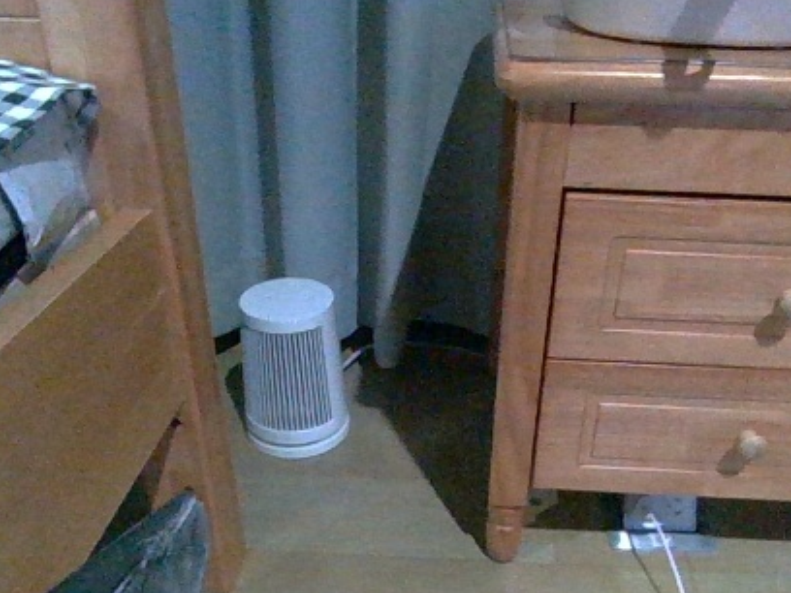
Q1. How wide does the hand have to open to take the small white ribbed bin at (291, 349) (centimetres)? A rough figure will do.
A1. 11 cm wide.

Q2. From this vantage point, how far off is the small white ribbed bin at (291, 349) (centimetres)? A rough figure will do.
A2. I'd estimate 87 cm.

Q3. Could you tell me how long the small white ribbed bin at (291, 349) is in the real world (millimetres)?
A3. 213 mm or so.

